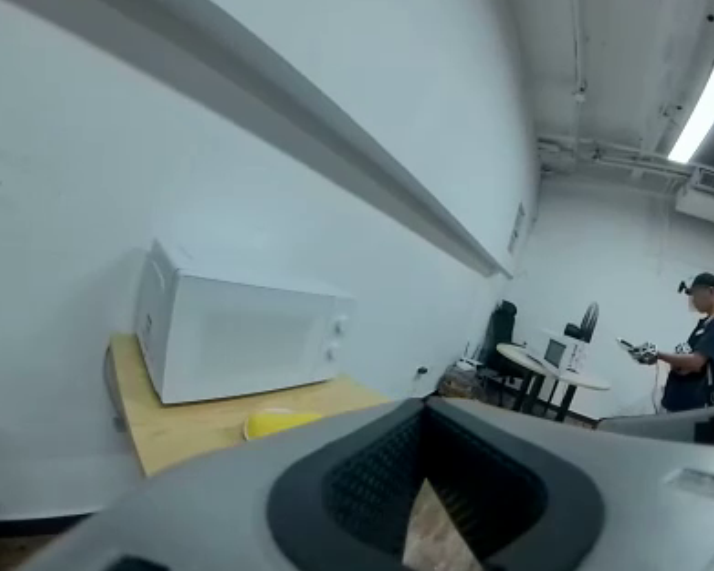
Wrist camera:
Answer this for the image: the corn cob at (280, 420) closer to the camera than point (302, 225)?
yes
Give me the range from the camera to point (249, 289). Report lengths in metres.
0.523 metres
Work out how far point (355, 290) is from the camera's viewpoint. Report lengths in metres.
1.275 metres
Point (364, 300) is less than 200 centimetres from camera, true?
yes
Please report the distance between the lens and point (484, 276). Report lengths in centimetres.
266.3 centimetres
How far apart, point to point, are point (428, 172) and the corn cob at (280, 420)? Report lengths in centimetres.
109.9 centimetres
